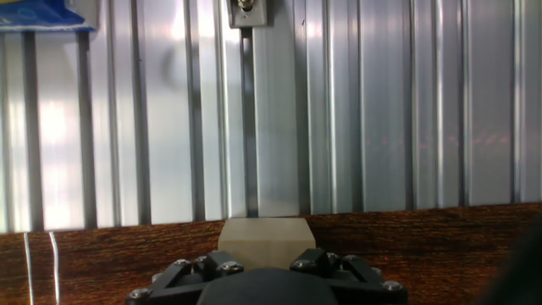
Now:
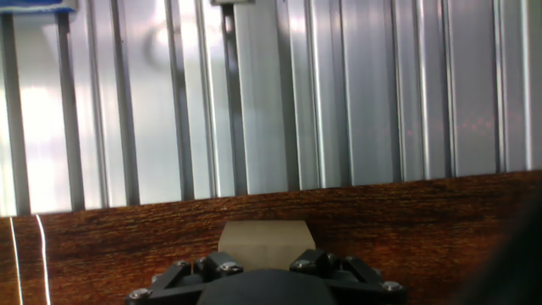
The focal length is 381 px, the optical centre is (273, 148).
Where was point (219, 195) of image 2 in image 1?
[230, 216]
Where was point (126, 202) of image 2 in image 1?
[138, 222]
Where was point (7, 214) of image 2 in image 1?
[21, 230]
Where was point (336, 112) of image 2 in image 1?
[350, 137]
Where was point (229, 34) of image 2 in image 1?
[246, 56]
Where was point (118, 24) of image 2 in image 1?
[137, 43]
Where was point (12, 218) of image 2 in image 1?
[26, 233]
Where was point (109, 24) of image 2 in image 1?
[129, 43]
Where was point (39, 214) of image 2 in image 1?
[52, 231]
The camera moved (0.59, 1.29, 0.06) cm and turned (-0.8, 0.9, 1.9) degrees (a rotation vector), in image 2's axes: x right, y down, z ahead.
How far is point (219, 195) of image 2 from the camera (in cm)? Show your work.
Same point in image 1: (230, 216)
Lens distortion: small
Corrected for the turn = (230, 216) rotated by (0.8, -0.9, -1.9) degrees = (226, 212)
Shift in y = 212 - 195 = 17 px
Pixels from centre = 212 - 148 = 64 px
Depth = (focal length * move down - pixels from centre * move ahead) / shift = (381 * 1.29 - 64 * 0.06) / 17 = (491.49 - 3.84) / 17 = 487.65 / 17 = 28.7 cm
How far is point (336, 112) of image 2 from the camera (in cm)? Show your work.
Same point in image 1: (350, 137)
Lens distortion: small
Corrected for the turn = (350, 137) rotated by (0.8, -0.9, -1.9) degrees = (343, 129)
Shift in y = 129 - 112 = 17 px
Pixels from centre = 129 - 148 = -19 px
Depth = (focal length * move down - pixels from centre * move ahead) / shift = (381 * 1.29 - (-19) * 0.06) / 17 = (491.49 - (-1.14)) / 17 = 492.63 / 17 = 29.0 cm
